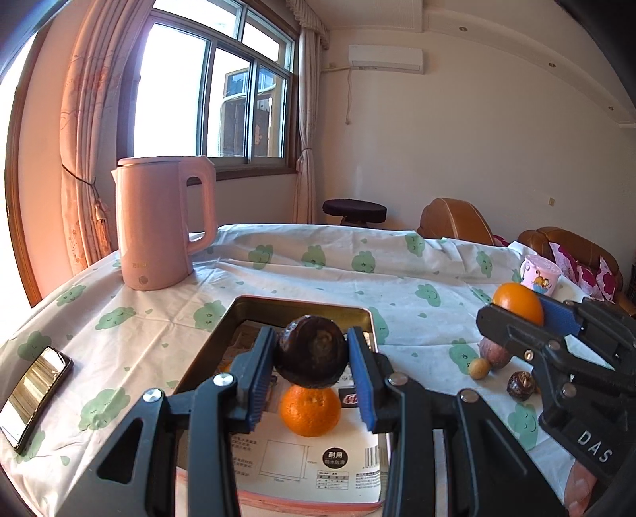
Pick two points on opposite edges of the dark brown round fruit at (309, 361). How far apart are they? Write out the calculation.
Real span ≈ 3.5 cm
Opposite edges: (303, 388), (321, 316)
Span in the image = √((321 − 303)² + (388 − 316)²) = 74 px
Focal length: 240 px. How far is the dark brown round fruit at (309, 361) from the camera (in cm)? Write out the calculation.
Distance = focal length × real span / span in the image = 240 × 3.5 / 74 = 11.4 cm
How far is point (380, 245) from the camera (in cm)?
45.0
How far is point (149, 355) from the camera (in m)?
0.21
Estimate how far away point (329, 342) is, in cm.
10.9
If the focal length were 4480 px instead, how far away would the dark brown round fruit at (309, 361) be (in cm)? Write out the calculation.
Distance = focal length × real span / span in the image = 4480 × 3.5 / 74 = 211.9 cm
